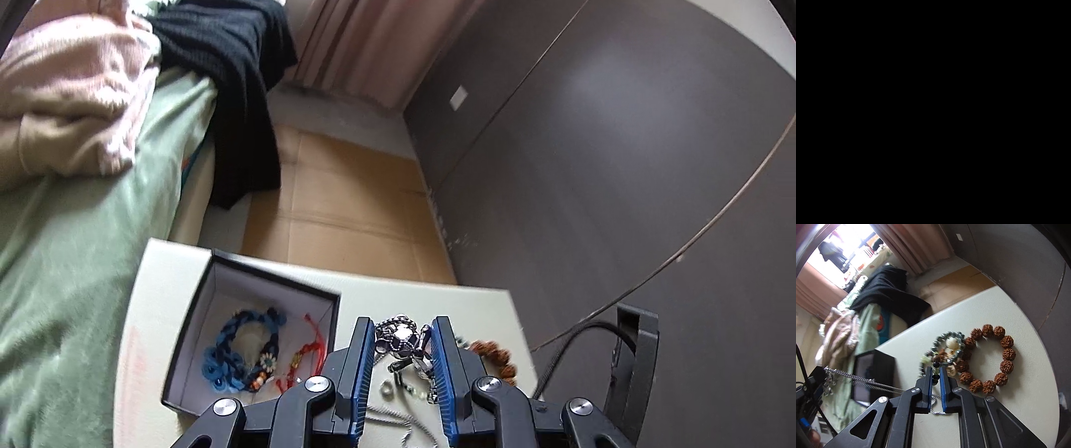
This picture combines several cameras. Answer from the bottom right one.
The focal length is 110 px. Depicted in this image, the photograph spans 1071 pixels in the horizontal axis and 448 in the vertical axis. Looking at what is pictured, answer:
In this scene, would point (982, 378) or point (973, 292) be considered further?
point (973, 292)

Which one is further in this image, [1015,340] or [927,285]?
[927,285]

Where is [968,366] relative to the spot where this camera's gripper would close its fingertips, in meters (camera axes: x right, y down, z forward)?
(0.044, -0.004, 0.007)

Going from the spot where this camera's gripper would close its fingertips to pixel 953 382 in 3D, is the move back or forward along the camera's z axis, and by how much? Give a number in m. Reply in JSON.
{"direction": "back", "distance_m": 0.037}

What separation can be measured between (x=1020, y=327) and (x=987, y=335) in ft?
0.194

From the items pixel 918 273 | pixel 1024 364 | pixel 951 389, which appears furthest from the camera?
pixel 918 273

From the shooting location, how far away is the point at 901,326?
0.677m

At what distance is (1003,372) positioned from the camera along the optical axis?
106mm

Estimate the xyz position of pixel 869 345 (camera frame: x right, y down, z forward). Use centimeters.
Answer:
(-26.5, 1.4, 36.5)

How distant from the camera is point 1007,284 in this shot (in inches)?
20.58

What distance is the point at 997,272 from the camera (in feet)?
1.796

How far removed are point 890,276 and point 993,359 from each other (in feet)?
3.283

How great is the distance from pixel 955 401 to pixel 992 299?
0.176m

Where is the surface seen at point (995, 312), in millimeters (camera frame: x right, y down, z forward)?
(101, -50, 152)

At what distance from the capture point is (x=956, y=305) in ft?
0.643

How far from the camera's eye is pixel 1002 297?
0.153 m

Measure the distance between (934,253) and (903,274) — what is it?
57.7cm

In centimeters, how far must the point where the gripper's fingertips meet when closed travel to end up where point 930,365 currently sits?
4.1

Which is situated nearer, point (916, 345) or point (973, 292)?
point (916, 345)

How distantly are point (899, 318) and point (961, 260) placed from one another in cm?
110.1

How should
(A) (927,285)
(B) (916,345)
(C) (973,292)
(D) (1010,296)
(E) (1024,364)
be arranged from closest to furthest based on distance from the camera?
1. (E) (1024,364)
2. (B) (916,345)
3. (D) (1010,296)
4. (C) (973,292)
5. (A) (927,285)

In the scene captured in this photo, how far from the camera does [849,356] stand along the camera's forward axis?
0.358 m

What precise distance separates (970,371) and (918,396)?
3.61 inches

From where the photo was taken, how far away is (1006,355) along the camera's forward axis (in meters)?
0.108

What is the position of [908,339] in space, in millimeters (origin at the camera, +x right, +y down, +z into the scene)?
(-57, -7, 221)

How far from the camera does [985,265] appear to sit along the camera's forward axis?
653 mm

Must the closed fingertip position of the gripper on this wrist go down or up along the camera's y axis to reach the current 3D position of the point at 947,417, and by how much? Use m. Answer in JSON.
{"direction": "down", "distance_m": 0.073}
